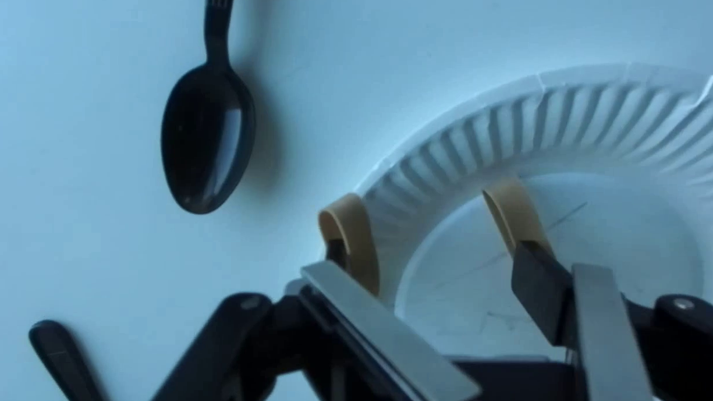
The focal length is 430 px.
the spot at (254, 70) vs the spot at (148, 321), which is further away
I'd go with the spot at (148, 321).

From the camera, how far is the spot at (493, 41)?
The spot at (493, 41) sits about 15.9 centimeters away.

Depth to the spot at (574, 242), please.
Its depth is about 18.2 centimeters.

From the camera, how far is the spot at (500, 85)?
Close to 16.2 centimeters.

What's the z-distance of the spot at (277, 257) from the camera?
19.7 centimeters or so.

